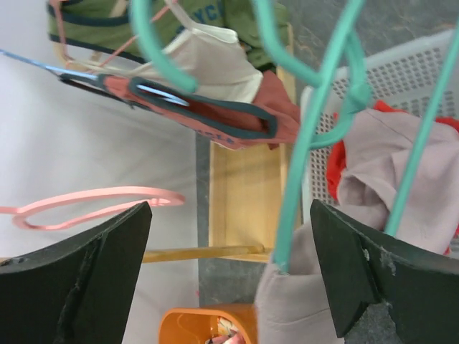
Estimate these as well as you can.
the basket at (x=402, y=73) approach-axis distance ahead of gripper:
0.33 metres.
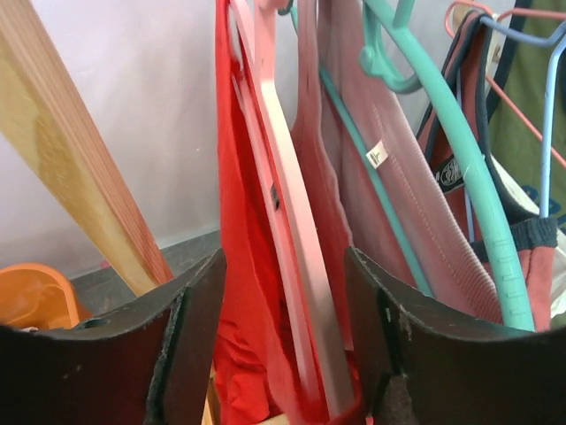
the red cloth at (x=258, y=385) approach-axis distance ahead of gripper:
0.04 metres.
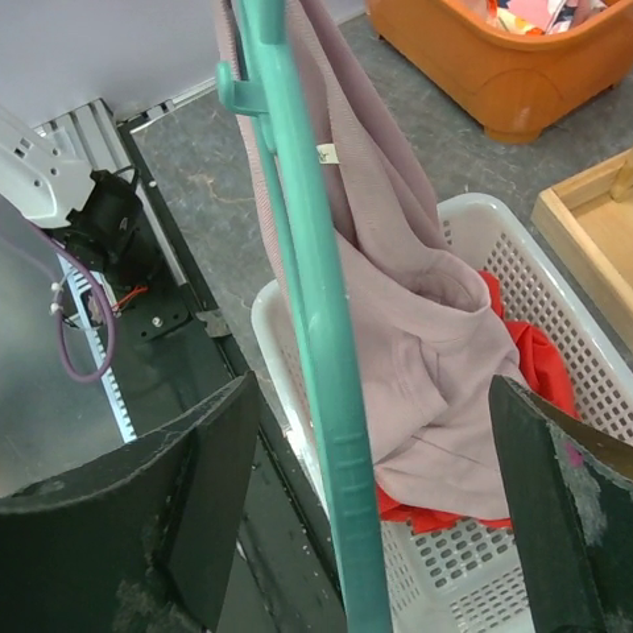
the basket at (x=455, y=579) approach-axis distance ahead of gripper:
0.04 metres.
